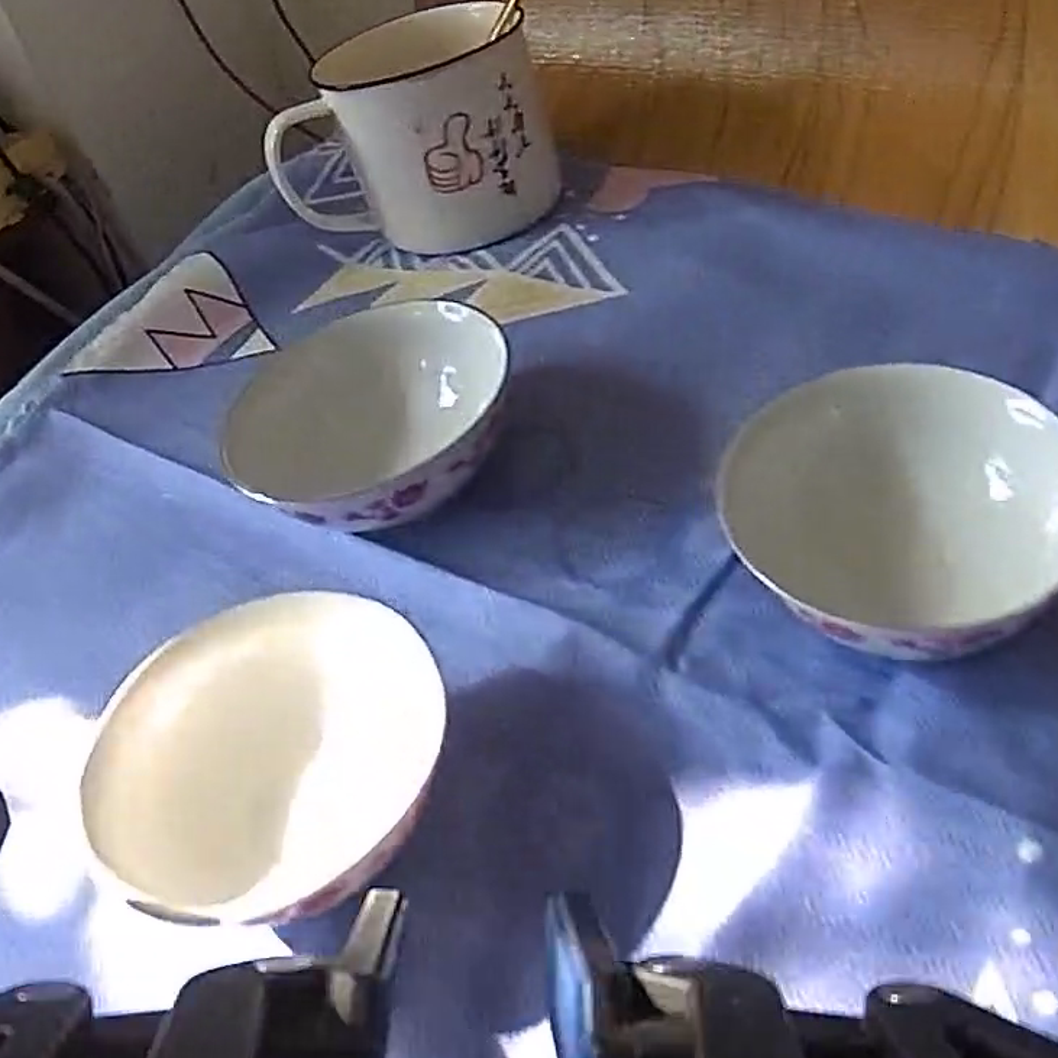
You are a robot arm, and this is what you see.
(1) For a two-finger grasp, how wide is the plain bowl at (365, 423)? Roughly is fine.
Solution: ~9 cm
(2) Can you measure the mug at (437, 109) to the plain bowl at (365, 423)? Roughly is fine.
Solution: ~14 cm
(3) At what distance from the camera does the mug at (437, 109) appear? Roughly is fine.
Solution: ~37 cm
